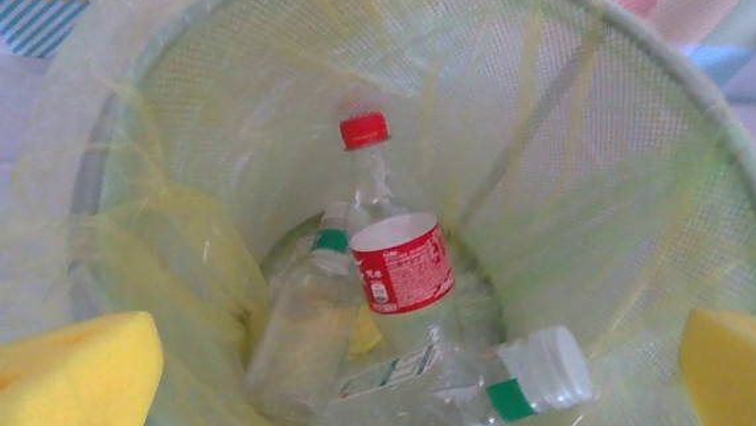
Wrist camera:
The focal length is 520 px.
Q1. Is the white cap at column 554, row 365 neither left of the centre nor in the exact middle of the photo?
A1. Yes

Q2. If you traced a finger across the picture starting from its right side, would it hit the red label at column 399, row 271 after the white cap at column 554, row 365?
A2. Yes

